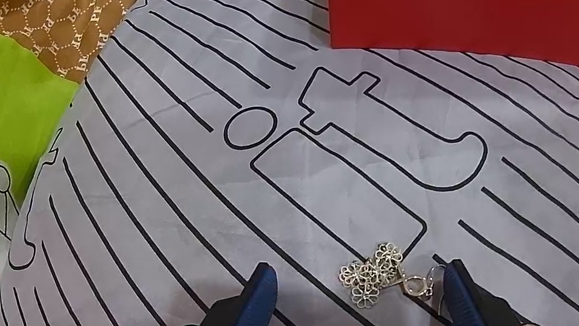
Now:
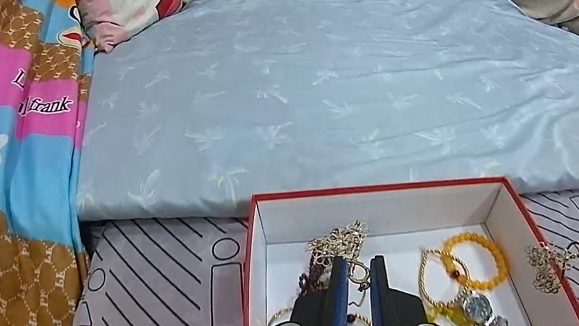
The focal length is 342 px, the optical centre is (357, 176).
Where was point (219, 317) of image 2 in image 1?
out of view
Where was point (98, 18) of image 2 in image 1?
out of view
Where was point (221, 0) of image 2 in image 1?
out of view
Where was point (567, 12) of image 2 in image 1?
out of view
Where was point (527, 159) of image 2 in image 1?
out of view
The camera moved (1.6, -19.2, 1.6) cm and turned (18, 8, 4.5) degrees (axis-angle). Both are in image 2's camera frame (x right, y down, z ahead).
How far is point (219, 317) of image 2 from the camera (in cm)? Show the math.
Match in image 1: out of view, so can't triangulate
Estimated depth ≈ 24.5 cm
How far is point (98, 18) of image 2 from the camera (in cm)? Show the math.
Match in image 1: out of view, so can't triangulate
Estimated depth ≈ 51.7 cm
